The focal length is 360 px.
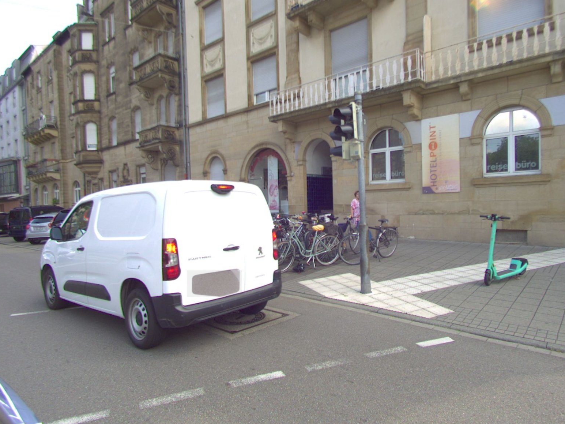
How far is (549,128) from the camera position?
8871mm

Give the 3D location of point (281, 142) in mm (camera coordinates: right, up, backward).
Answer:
(-34, 2801, -15050)

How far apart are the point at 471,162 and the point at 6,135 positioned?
55.5m

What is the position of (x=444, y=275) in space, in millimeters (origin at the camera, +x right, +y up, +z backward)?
(3026, -1148, -6705)

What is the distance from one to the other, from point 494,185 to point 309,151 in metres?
6.92

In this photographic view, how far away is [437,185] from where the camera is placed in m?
10.8

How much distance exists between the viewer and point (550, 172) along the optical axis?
8878mm

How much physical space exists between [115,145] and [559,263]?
26349 mm

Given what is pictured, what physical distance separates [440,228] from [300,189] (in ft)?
18.4

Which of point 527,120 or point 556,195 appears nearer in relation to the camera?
point 556,195

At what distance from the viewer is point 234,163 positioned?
1715cm

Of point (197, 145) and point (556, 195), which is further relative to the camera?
point (197, 145)

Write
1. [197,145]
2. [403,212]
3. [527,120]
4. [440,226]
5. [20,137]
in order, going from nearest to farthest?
[527,120], [440,226], [403,212], [197,145], [20,137]

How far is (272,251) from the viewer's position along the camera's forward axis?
3.90 meters

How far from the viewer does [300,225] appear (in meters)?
4.42

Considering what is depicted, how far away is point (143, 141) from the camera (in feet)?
68.9

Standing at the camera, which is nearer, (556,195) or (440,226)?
(556,195)

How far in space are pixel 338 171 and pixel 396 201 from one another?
248cm

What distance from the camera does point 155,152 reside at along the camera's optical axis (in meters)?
21.8

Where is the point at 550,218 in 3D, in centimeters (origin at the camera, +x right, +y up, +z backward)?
(672, -16, -893)

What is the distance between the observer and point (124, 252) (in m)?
3.98

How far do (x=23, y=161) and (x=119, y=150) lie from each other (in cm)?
2550

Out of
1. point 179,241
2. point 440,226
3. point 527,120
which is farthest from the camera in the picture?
point 440,226
